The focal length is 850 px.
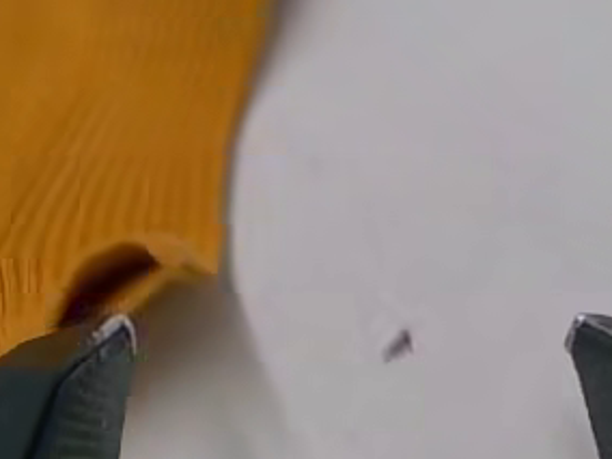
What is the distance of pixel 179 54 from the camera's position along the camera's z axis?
0.621ft

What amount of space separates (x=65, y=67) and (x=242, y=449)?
9.7 centimetres

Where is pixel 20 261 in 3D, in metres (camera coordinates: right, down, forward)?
(-0.054, 0.006, 0.157)

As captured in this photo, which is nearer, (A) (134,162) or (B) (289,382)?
(B) (289,382)

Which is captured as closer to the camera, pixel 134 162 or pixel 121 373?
pixel 121 373

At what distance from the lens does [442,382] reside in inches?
5.65

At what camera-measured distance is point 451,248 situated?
160 millimetres

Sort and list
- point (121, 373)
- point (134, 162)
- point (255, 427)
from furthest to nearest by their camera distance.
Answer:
point (134, 162) → point (255, 427) → point (121, 373)

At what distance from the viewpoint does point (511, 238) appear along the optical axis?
0.526 ft

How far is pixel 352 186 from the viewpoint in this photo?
0.171 meters

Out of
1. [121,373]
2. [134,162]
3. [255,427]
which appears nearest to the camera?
[121,373]

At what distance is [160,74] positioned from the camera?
186 millimetres

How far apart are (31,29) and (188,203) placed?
66 millimetres

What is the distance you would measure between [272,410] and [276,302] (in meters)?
0.021

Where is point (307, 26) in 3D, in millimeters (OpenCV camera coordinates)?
(0, -47, 200)

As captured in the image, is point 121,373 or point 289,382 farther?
point 289,382

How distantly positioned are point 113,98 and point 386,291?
7.4 centimetres

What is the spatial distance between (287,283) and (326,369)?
19mm

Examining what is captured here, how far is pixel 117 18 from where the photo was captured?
0.195 meters

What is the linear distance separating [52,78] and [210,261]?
62 millimetres

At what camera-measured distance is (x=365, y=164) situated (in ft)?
0.570

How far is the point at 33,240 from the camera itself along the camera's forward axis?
16.0 cm

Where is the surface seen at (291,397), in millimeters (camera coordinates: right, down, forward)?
(-3, 29, 144)
